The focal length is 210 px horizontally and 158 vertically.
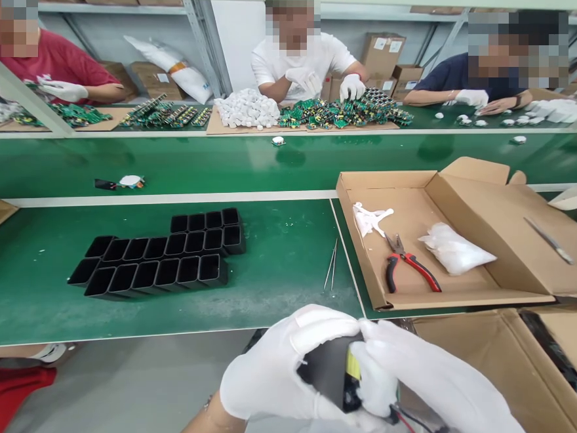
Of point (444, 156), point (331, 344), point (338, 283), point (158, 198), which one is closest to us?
point (331, 344)

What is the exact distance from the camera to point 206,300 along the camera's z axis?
36.0 centimetres

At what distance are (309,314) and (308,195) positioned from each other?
401 millimetres

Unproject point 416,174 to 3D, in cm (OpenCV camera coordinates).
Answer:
(37.5, -16.0, 59.2)

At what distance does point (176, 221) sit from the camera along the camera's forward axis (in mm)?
421

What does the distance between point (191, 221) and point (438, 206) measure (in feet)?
1.874

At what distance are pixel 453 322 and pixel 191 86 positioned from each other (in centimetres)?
313.7

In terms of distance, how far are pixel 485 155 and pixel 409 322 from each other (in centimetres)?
145.5

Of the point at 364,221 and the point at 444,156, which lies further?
the point at 444,156

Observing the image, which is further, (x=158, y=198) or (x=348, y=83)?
(x=348, y=83)

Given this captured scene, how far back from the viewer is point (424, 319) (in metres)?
0.372

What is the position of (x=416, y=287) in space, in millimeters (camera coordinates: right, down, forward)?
(231, 170, 360)

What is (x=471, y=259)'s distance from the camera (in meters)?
0.354

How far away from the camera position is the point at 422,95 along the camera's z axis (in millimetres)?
950

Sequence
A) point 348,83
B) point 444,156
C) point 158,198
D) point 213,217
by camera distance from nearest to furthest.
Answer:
point 213,217, point 158,198, point 348,83, point 444,156

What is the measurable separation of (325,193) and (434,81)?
104.0 centimetres

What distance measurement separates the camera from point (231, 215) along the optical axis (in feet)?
1.406

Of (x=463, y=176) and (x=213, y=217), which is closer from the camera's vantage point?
(x=213, y=217)

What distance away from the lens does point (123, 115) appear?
2.838ft

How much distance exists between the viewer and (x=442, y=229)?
0.399m

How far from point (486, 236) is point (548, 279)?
0.396 feet

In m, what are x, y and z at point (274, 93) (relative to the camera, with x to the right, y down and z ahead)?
(-0.058, -0.689, 0.900)

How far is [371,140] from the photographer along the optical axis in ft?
3.200
